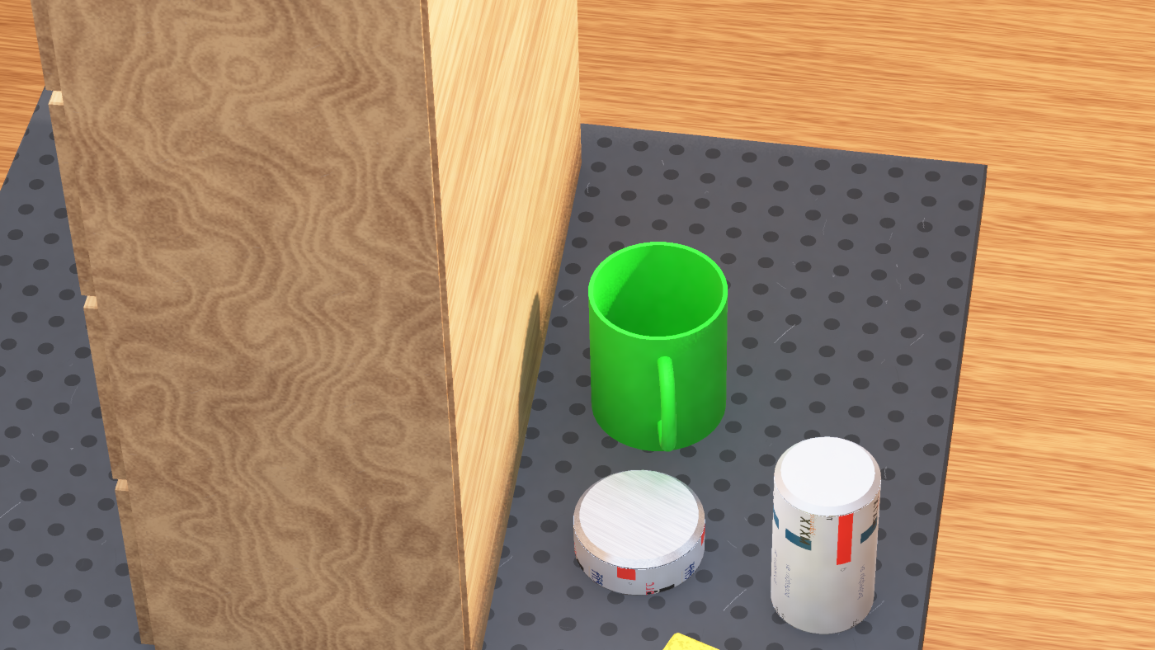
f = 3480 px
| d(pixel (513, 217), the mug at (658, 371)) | 0.15 m |
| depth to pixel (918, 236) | 2.47 m |
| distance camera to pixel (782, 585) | 2.20 m |
